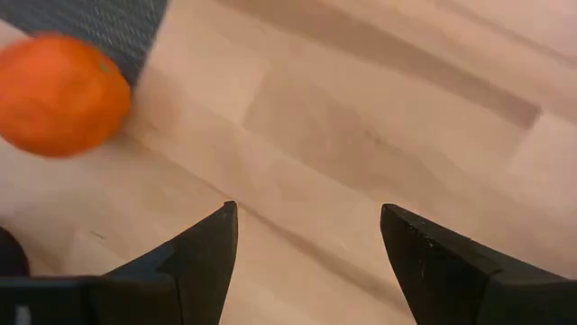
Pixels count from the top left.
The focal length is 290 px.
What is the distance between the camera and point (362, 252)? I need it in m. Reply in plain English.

In camera coordinates, point (362, 252) has a depth of 0.192 m.

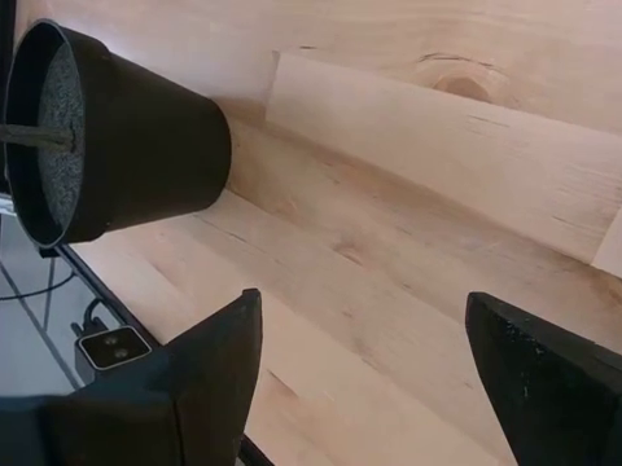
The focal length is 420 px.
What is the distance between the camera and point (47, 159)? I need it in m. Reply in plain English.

In camera coordinates, point (47, 159) has a depth of 0.270 m.

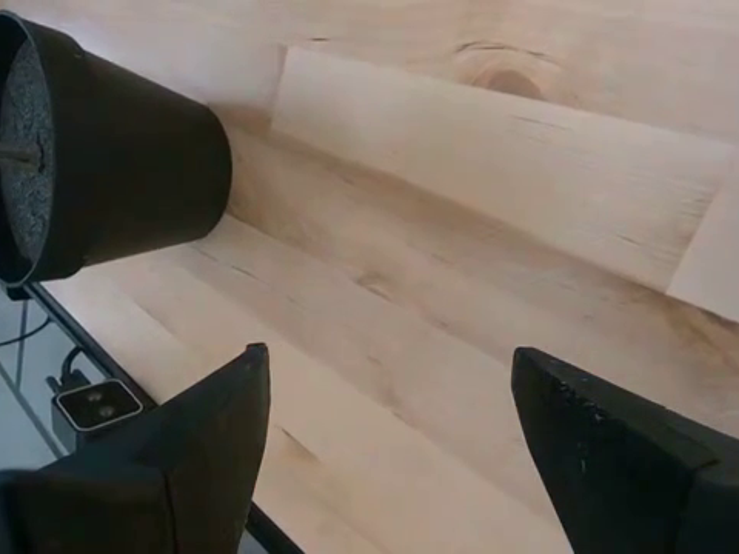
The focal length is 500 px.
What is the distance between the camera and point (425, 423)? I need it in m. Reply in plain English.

In camera coordinates, point (425, 423) has a depth of 0.215 m.

